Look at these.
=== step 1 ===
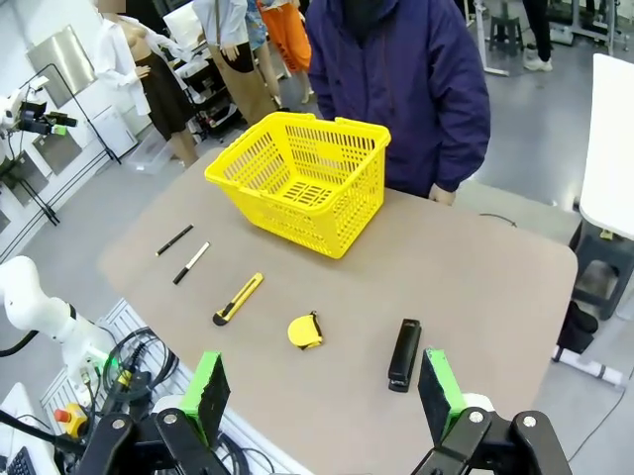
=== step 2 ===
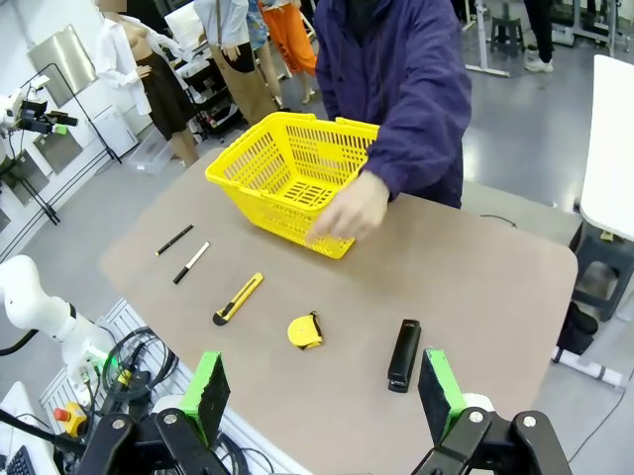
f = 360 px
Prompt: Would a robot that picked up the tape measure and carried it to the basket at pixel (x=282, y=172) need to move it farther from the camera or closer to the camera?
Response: farther

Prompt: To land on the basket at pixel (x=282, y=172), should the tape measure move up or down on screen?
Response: up

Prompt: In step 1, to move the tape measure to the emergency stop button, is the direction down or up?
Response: down

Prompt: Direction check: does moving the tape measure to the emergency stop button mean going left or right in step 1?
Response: left

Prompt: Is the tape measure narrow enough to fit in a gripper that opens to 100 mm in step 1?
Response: Yes.

